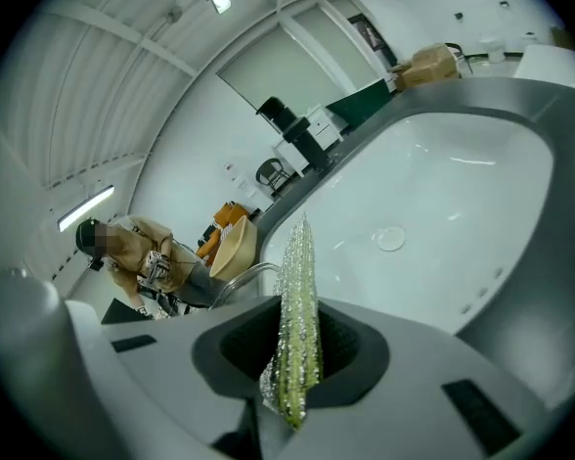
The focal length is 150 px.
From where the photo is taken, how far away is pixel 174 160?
2451 mm

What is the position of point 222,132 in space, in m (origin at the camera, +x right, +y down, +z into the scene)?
(-1.246, -1.826, 2.345)

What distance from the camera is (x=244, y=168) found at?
2.772 m

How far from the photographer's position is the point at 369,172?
27.1cm

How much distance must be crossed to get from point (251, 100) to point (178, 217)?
304.3 centimetres

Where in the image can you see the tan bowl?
(234,248)

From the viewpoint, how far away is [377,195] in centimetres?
28.3

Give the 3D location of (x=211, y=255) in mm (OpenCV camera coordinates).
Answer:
(-1691, 585, 3079)

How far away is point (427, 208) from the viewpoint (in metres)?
0.222

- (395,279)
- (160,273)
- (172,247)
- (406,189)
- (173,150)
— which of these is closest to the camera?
(395,279)

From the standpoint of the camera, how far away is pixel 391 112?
0.834 feet

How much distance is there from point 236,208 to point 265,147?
1386 millimetres

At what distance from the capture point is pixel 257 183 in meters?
2.908

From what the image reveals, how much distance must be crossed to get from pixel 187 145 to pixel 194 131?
0.307 meters

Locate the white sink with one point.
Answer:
(440, 193)

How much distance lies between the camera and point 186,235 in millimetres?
3393

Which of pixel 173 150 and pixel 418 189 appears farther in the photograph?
pixel 173 150

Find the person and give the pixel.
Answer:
[142, 255]

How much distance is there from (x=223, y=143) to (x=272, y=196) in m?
1.459

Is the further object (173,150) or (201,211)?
(201,211)
